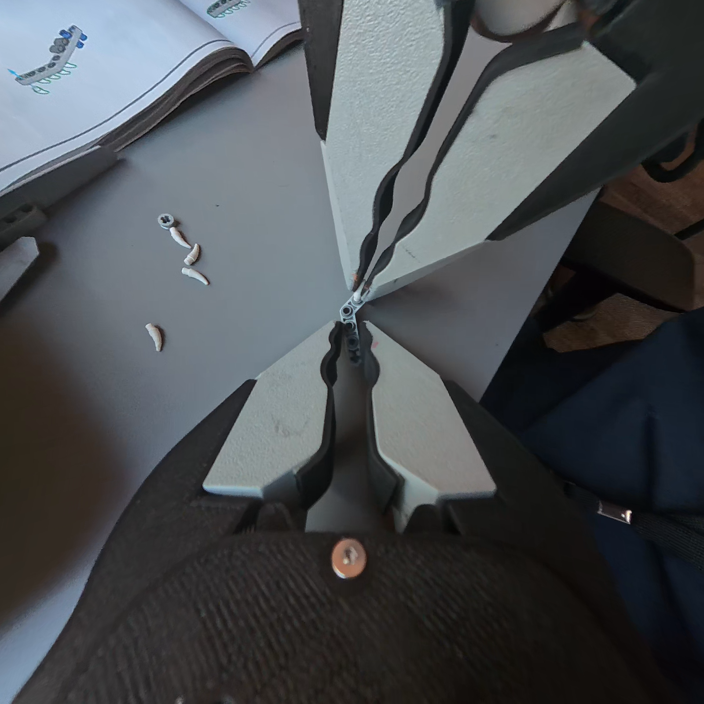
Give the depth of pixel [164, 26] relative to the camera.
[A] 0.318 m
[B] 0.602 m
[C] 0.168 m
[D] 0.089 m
C
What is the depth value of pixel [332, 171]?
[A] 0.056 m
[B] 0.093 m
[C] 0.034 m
B
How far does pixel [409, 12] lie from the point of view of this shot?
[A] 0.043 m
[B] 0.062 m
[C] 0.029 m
B
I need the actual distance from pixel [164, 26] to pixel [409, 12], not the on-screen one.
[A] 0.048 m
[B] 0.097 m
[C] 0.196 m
C
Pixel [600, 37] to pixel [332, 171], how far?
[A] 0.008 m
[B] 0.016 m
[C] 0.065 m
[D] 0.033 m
C
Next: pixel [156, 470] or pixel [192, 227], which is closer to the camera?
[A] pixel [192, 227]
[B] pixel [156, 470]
B
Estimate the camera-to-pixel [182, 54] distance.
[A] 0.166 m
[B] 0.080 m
A
